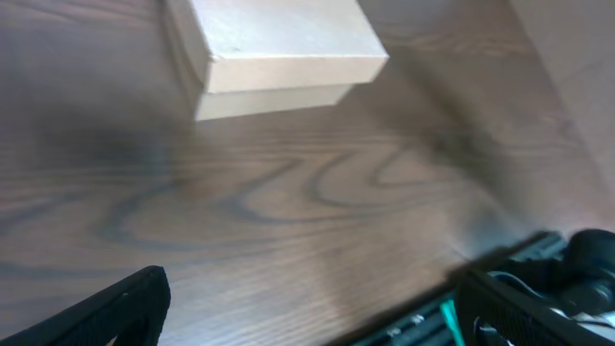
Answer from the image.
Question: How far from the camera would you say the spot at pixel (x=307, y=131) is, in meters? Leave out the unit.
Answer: 0.400

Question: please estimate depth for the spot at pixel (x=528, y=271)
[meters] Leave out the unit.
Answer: 0.403

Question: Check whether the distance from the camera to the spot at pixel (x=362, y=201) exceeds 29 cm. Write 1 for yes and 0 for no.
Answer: 1

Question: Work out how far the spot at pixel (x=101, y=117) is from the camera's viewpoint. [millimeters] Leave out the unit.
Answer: 296

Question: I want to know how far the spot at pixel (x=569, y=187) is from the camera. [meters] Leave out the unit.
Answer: 0.670

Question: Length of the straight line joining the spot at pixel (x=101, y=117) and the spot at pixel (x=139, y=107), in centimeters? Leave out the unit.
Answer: 3.6

